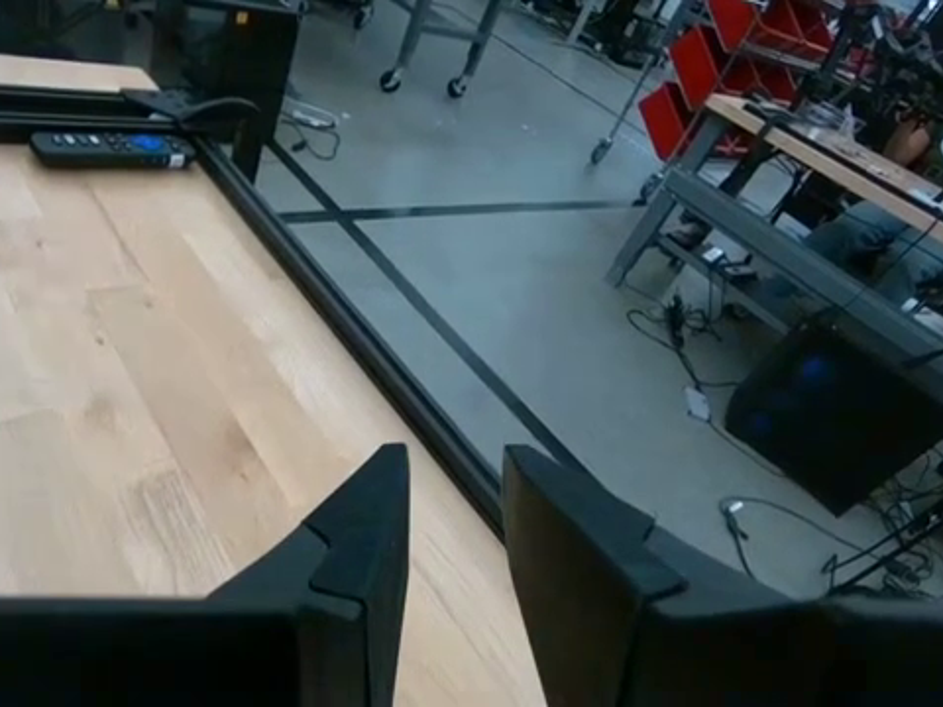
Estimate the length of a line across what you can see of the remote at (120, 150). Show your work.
True size ≈ 13.7 cm
Edges: (32, 150), (193, 150)
Apparent size = 193 - 32 = 161 px
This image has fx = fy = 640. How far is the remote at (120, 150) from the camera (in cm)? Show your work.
Depth = focal length × true size / apparent size = 640 × 13.7 / 161 = 54.5 cm
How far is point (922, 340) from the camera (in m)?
1.877
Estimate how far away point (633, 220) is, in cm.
344.4
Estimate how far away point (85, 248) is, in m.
0.477
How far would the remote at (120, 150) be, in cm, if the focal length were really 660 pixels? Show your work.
Depth = focal length × true size / apparent size = 660 × 13.7 / 161 = 56.2 cm
